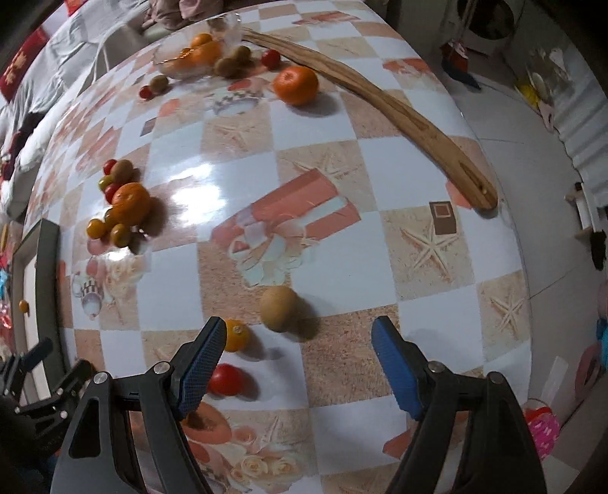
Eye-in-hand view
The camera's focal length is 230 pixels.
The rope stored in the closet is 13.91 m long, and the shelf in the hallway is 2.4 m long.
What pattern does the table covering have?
It has a checkered pattern of pale and tan squares, with starfish and other pictures printed on it.

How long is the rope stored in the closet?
13.91 m

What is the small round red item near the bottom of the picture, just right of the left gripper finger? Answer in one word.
Tomato

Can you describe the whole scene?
A gripper with two blue-grey fingers reaches over a table with a patterned covering. Small tomatoes, orange citrus fruits and some brownish round items are scattered on it, along with a clear bowl and a long curved piece of wood. Some cloth and a tiled floor can be seen around the table.

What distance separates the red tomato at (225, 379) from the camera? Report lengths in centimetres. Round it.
Depth: 13 centimetres.

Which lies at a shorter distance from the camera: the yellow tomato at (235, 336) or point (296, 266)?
It's the yellow tomato at (235, 336).

